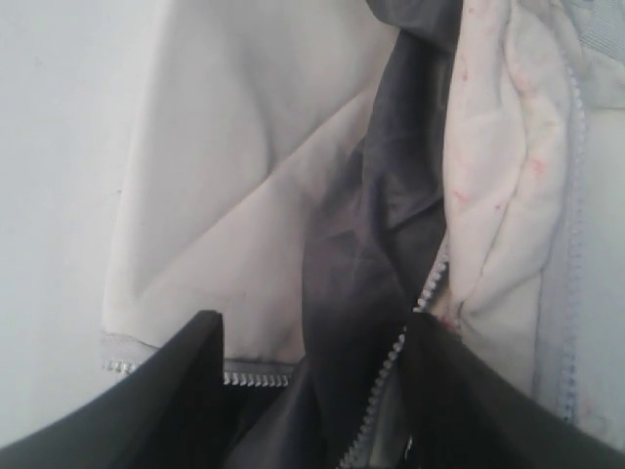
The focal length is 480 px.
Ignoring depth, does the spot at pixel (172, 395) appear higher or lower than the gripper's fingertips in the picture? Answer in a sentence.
In the picture, the spot at pixel (172, 395) appears lower than the gripper's fingertips.

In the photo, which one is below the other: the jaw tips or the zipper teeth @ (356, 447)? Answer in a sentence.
In the photo, the zipper teeth @ (356, 447) is below the jaw tips.

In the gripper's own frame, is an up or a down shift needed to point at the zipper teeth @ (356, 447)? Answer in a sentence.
Move the gripper down.

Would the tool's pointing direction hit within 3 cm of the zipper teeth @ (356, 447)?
no

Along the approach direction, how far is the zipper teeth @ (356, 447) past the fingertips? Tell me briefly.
2.0 cm from the fingertips.

